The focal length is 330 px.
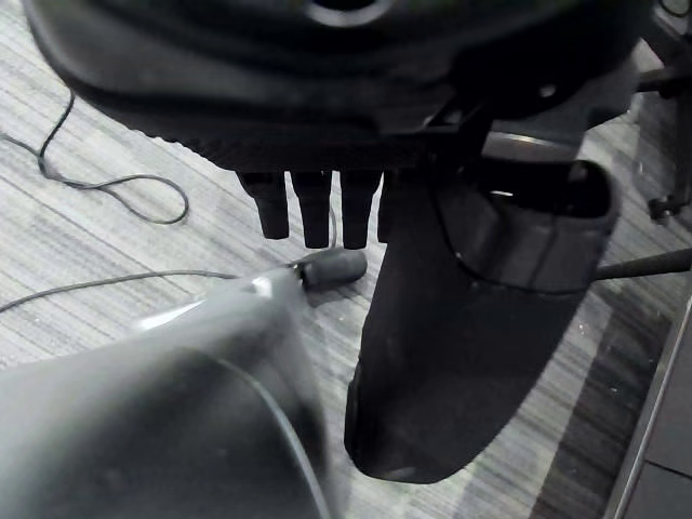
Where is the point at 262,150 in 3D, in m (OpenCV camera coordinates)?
(-0.019, -0.024, 0.065)

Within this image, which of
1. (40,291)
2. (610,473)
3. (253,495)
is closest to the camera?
(253,495)

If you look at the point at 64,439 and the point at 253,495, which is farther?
the point at 253,495

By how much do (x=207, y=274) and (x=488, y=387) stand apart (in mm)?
597

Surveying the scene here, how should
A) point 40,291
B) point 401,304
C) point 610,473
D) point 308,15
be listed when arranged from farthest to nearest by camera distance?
point 610,473 > point 40,291 > point 401,304 > point 308,15

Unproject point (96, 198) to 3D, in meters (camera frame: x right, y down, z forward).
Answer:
(-0.455, -0.128, 0.571)

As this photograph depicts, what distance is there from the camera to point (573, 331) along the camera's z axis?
2.246 ft

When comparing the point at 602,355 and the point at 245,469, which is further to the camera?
the point at 602,355

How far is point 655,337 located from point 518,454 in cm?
41.3

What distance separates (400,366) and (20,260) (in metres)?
0.741

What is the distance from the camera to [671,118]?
0.861 metres

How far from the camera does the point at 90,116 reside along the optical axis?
585 millimetres

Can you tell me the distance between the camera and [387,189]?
11.8cm

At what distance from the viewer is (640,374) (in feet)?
2.310

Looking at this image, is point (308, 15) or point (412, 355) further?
point (412, 355)

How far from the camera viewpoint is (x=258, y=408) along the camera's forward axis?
11.0cm

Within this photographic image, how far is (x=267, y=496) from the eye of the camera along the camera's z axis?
9.9 centimetres

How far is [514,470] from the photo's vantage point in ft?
2.086

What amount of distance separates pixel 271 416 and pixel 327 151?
10.0 centimetres

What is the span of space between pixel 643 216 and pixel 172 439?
3.310 feet

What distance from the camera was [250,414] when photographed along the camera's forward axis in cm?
10.7

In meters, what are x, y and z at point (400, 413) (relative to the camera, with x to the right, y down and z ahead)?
(0.010, 0.033, 0.076)

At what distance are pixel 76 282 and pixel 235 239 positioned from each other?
0.264 metres
